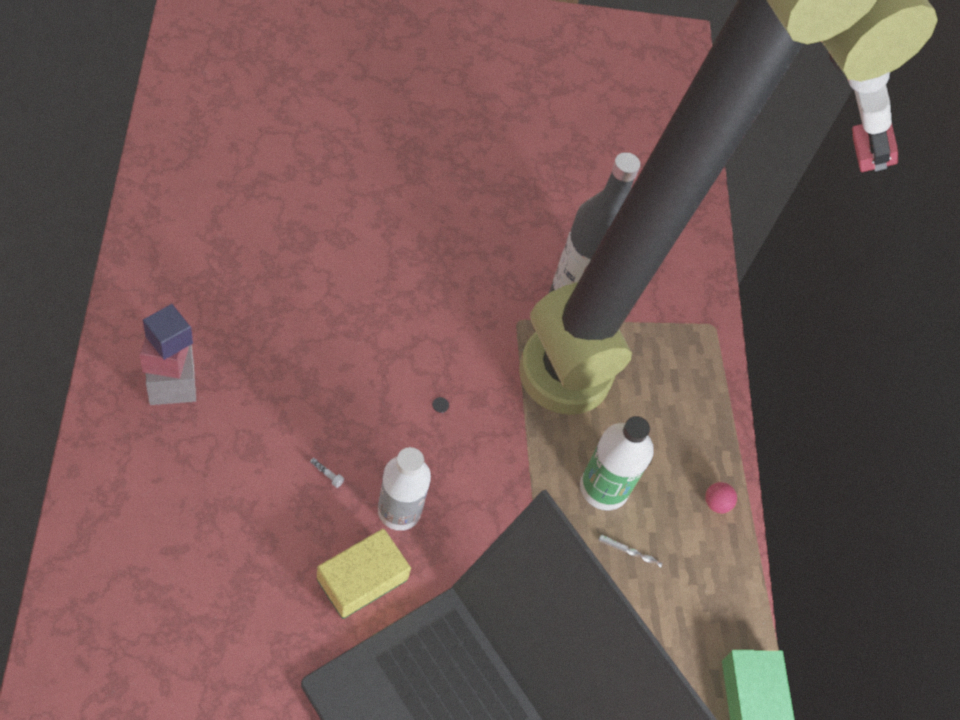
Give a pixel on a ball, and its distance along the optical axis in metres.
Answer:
[721,497], 1.525 metres

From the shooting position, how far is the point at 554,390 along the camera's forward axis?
1.572 metres

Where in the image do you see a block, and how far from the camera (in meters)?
[168,331], 1.411 meters

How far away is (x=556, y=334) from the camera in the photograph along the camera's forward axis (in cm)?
151.1

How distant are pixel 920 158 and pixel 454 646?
1.083 meters

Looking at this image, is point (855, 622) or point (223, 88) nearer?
point (223, 88)

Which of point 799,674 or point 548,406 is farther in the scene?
point 799,674

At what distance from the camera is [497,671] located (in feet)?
4.574

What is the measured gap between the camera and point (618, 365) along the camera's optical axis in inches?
60.53

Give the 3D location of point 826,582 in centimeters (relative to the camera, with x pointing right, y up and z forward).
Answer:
(60.0, -38.6, 209.0)

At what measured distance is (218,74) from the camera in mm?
1811

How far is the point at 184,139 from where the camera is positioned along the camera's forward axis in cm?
173.9

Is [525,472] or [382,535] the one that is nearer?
[382,535]

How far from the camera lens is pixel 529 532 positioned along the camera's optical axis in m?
1.353

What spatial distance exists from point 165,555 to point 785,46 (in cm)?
88.9

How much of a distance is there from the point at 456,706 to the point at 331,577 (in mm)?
204

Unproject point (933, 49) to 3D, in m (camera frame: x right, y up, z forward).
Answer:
(0.706, 0.484, 1.878)

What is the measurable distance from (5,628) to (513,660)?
1300 millimetres

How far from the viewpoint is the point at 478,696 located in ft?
4.518
